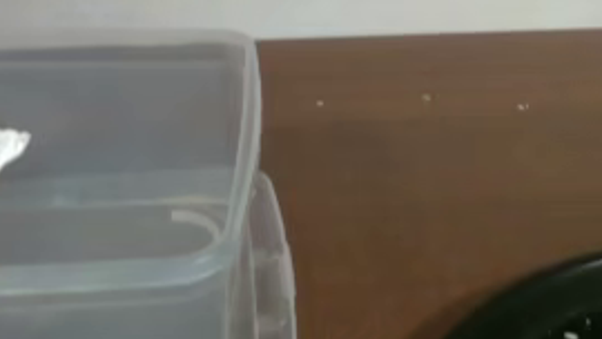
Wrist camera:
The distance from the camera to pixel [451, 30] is 640 mm.
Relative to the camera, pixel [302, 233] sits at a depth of 404 mm.
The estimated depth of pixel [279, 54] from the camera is 602 mm.
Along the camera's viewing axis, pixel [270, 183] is 443 mm out.
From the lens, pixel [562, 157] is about 466 mm away.
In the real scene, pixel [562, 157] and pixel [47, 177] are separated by 315 mm, point to point.
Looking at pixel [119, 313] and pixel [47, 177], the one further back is pixel [47, 177].
